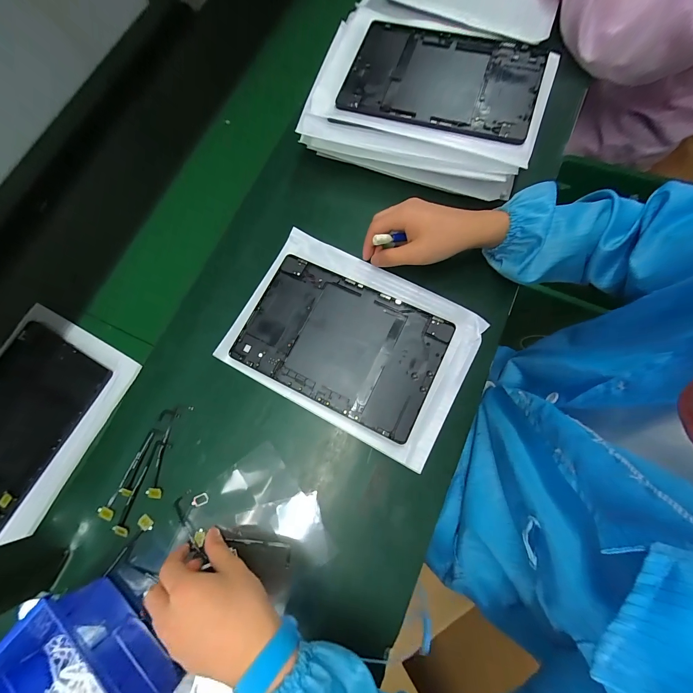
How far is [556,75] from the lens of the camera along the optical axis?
370 mm

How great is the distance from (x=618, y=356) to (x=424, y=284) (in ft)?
0.705

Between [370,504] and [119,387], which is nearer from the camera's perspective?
[370,504]

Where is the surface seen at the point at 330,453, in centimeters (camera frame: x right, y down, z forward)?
(-1.8, 12.2, 34.4)

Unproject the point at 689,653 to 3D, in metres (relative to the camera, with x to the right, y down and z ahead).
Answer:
(0.150, 0.134, 0.133)

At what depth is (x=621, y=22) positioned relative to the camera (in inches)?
15.23

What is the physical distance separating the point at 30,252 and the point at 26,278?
0.074 meters

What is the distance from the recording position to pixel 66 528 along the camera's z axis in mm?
334

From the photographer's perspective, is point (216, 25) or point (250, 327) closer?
point (250, 327)

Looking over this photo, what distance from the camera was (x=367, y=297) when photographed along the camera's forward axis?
0.383 meters

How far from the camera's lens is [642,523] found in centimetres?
18.0

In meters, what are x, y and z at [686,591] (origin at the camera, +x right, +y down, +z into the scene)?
(0.158, 0.114, 0.141)

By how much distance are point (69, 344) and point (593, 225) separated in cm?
65.5

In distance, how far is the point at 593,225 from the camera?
327mm

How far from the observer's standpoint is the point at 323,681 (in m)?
0.227

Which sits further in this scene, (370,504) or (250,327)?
(250,327)

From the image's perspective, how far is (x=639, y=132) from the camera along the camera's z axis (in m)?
0.555

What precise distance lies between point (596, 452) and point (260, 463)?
316 mm

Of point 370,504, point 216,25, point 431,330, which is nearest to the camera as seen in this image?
point 370,504

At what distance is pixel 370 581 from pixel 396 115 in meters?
0.527

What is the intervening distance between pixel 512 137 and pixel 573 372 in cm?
28.1

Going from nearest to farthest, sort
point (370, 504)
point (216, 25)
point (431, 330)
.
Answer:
1. point (370, 504)
2. point (431, 330)
3. point (216, 25)

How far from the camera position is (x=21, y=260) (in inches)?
30.30
